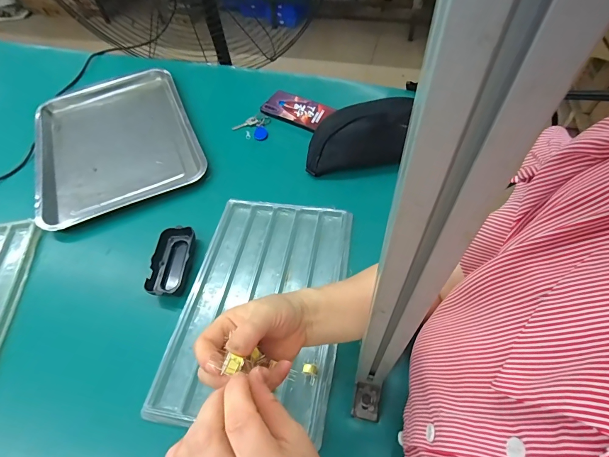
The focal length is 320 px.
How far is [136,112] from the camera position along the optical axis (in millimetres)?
712

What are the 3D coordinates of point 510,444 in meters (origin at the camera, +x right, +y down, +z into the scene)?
(0.123, 0.129, 0.187)

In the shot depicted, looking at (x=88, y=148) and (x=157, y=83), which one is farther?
(x=157, y=83)

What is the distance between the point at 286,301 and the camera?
0.976 feet

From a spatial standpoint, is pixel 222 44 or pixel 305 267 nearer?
pixel 305 267

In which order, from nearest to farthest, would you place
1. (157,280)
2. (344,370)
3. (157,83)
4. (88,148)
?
(344,370) < (157,280) < (88,148) < (157,83)

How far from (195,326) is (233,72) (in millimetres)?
616

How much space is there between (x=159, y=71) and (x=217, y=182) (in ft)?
1.136

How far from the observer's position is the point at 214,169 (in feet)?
2.018

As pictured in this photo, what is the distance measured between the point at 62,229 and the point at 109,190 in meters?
0.100

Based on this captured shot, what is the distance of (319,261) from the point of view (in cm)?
48.3

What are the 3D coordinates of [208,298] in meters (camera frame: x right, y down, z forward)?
(-0.138, 0.101, 0.470)

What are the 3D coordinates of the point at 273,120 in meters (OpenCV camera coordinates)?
(-0.063, -0.219, 0.668)

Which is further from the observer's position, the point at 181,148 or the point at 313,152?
the point at 181,148

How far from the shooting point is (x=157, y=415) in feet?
1.214

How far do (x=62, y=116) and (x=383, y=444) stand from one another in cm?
84.8

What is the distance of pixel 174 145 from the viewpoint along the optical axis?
2.133ft

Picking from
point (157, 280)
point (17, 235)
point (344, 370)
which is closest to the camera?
point (344, 370)

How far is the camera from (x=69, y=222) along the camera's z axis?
0.546 metres

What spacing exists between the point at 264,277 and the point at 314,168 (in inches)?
8.06

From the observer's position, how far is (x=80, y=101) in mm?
729

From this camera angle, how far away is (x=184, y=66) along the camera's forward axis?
779 mm

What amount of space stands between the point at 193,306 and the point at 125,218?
225 millimetres
